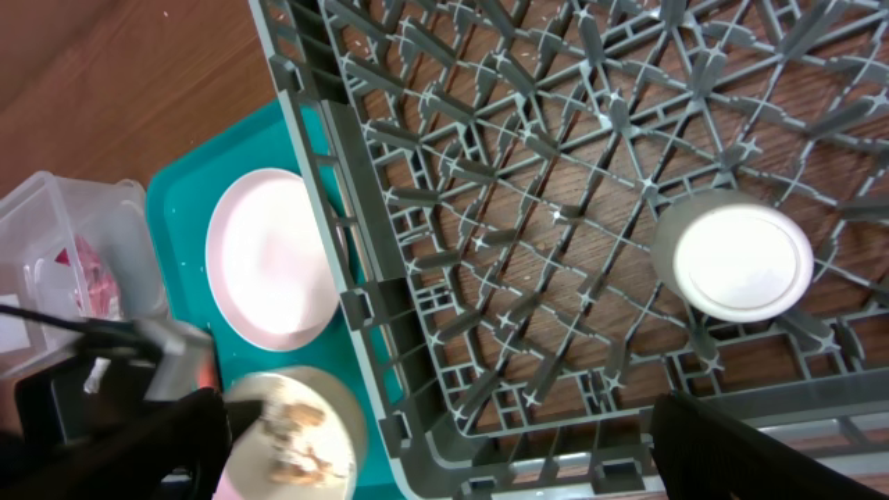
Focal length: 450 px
<question>How far is the white cup from where the fingertips are, in meters? Round it.</question>
<answer>0.18</answer>
